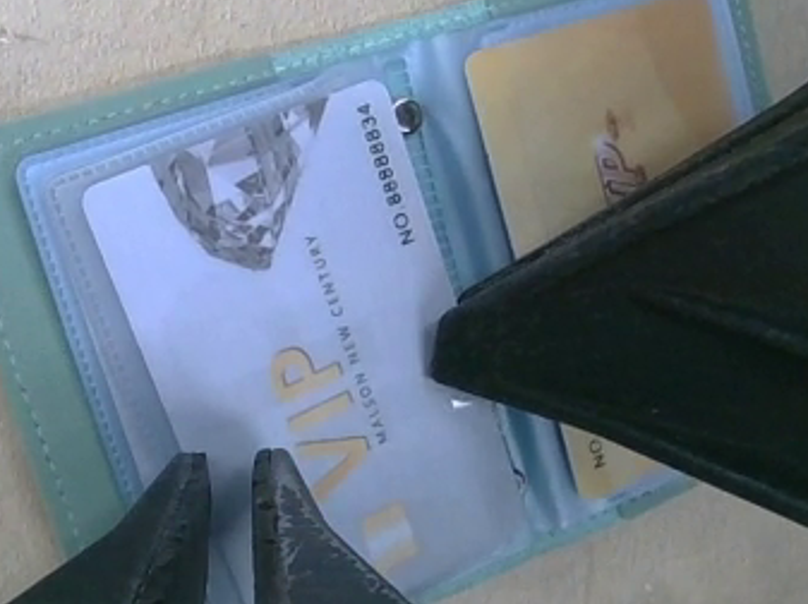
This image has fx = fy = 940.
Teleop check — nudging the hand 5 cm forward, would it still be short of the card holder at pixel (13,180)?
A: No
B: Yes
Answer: A
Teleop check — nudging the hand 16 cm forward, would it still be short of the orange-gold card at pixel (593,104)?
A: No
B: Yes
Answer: A
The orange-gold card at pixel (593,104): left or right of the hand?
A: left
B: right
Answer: B
